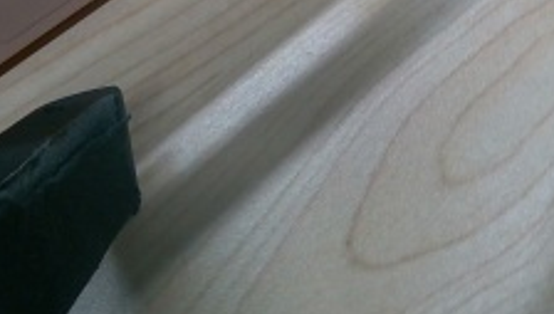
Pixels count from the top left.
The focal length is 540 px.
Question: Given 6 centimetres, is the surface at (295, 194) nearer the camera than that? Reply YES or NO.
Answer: NO.

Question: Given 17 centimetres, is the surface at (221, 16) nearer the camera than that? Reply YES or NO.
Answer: YES.

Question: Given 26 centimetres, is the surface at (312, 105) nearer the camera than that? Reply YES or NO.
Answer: YES.

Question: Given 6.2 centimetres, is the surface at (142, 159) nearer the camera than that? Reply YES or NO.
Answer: NO.

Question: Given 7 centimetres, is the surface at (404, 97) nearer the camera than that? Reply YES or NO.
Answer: NO.

